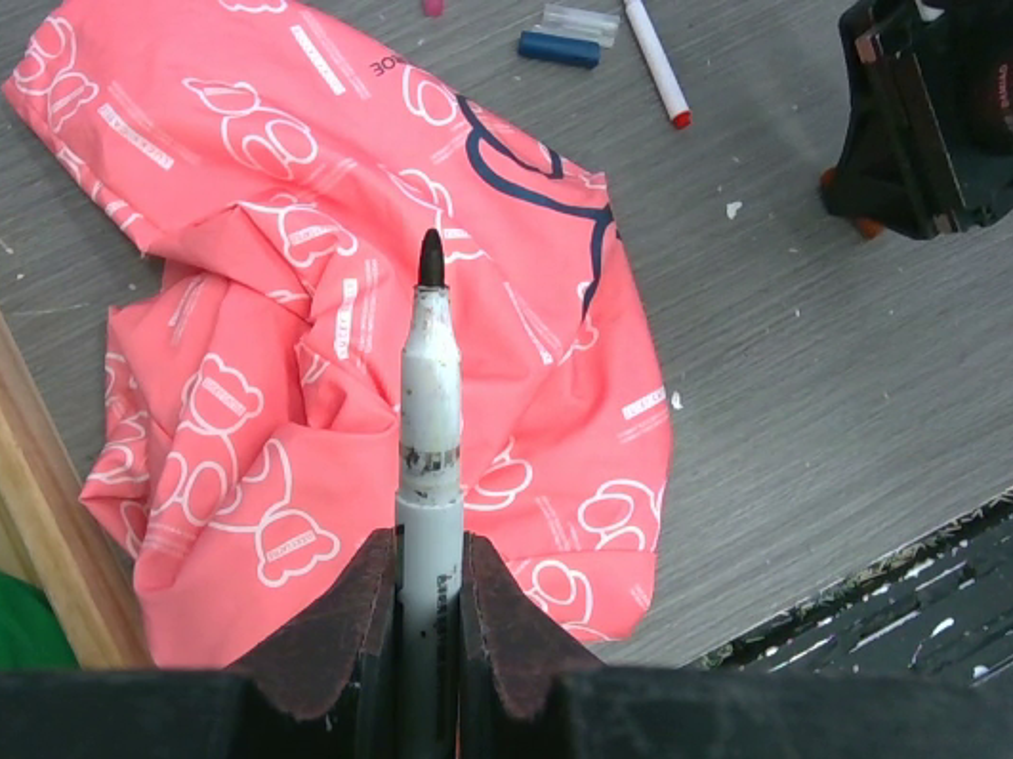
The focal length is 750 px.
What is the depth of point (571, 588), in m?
0.321
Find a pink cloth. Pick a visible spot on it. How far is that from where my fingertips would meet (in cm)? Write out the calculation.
Where the fingertips would meet: pixel (422, 546), depth ~ 14.9 cm
Pink cloth: pixel (273, 153), depth ~ 31.8 cm
Ahead = object depth - fingertip depth = 31.8 - 14.9 = 16.9 cm
Right of the fingertips ~ -6.6 cm
Down from the fingertips ~ -14.8 cm
Distance = sqrt(ahead**2 + right**2 + down**2) = sqrt(16.9**2 + (-6.6)**2 + (-14.8)**2) = 23.4 cm
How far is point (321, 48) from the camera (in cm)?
35.8
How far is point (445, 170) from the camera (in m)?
0.351
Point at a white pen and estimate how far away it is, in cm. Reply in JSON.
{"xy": [430, 376], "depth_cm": 9.7}
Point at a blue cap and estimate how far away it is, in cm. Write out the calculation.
Location: (540, 46)
Edges: (519, 42), (599, 56)
Size in pixels = sqrt((599 - 519)**2 + (56 - 42)**2) = 81 px
True size ~ 4.2 cm
Depth = focal length * true size / size in pixels = 750 * 4.2 / 81 = 38.9 cm
